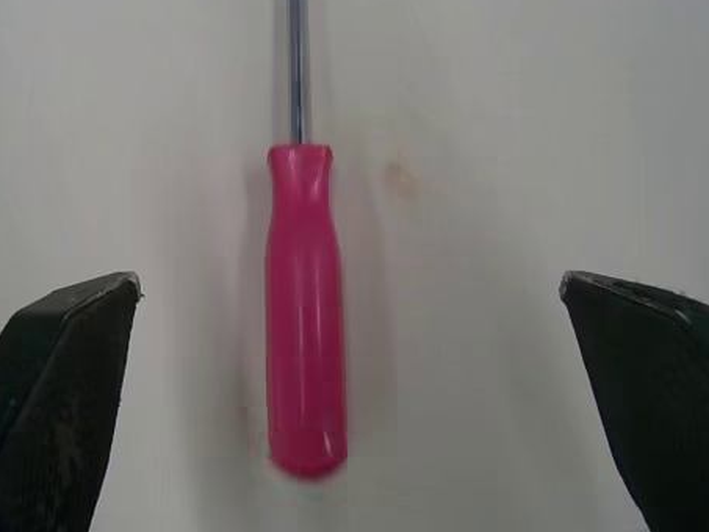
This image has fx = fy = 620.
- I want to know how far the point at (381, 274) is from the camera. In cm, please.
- 17.1 centimetres
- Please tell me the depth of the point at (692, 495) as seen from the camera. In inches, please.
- 3.0 inches
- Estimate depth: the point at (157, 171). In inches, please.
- 6.6 inches
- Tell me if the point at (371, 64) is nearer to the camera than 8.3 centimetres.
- no
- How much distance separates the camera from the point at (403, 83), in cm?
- 17.9 centimetres
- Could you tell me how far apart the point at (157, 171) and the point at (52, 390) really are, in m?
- 0.113 metres
